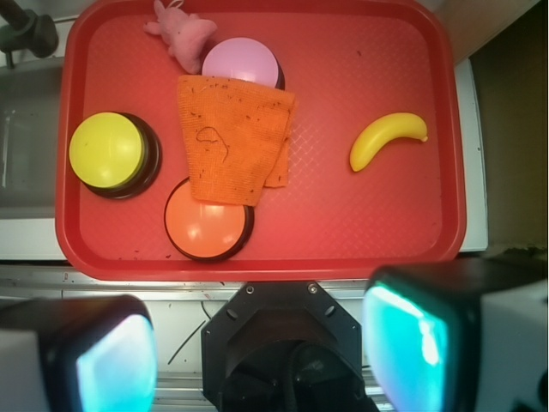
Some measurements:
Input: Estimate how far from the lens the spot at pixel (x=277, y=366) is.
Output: The spot at pixel (x=277, y=366) lies at roughly 20.4cm from the camera.
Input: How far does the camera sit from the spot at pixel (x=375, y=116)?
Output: The picture puts the spot at pixel (x=375, y=116) at a depth of 29.7cm.
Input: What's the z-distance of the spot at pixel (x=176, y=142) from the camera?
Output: The spot at pixel (x=176, y=142) sits 29.3cm from the camera.
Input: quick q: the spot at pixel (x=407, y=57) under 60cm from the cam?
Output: yep
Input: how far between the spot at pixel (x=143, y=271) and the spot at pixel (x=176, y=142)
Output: distance from the spot at pixel (x=143, y=271) to the spot at pixel (x=176, y=142) is roughly 13.5cm
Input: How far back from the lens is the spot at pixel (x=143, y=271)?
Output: From the viewpoint of this photo, the spot at pixel (x=143, y=271) is 27.3cm away.
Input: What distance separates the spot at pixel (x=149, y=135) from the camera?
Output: The spot at pixel (x=149, y=135) is at a depth of 27.7cm.
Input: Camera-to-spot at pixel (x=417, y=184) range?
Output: The distance from the camera to the spot at pixel (x=417, y=184) comes out to 29.4cm.
